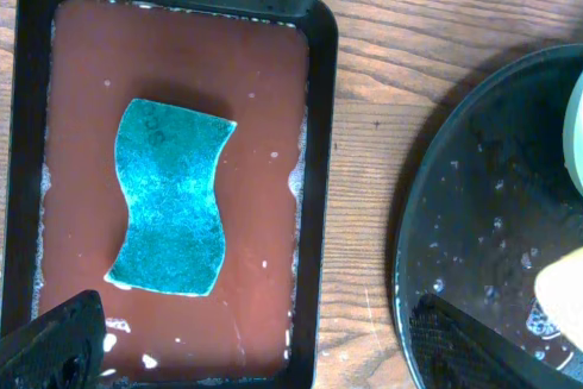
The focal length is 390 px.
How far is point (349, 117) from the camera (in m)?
0.293
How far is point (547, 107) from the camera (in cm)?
32.2
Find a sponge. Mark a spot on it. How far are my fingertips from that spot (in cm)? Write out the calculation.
Where the fingertips would meet: pixel (253, 313), depth ≈ 9.5 cm
Sponge: pixel (168, 200), depth ≈ 24.1 cm
Ahead = object depth − fingertip depth = 24.1 − 9.5 = 14.6 cm
Right of the fingertips ≈ -5.4 cm
Down from the fingertips ≈ -1.9 cm
Distance = √(ahead² + right² + down²) = √(14.6² + (-5.4)² + (-1.9)²) = 15.7 cm
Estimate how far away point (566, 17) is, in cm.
33.2
